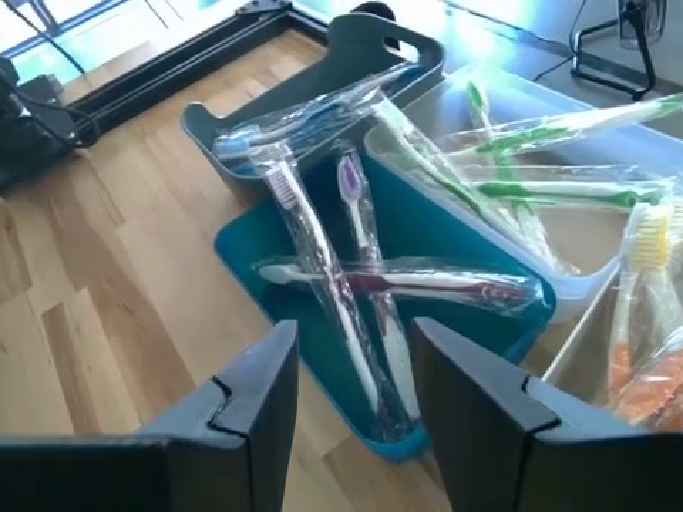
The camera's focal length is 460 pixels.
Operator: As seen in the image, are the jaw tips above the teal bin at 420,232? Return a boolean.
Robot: false
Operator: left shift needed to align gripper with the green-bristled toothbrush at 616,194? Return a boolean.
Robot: false
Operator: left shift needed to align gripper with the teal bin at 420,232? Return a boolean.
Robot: false
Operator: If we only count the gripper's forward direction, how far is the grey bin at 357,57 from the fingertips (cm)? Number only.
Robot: 38.9
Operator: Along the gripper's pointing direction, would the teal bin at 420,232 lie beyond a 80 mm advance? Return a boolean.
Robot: true
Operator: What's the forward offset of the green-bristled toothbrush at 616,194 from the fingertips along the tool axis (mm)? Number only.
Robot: 165
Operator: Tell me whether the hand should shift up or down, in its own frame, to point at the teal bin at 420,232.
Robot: down
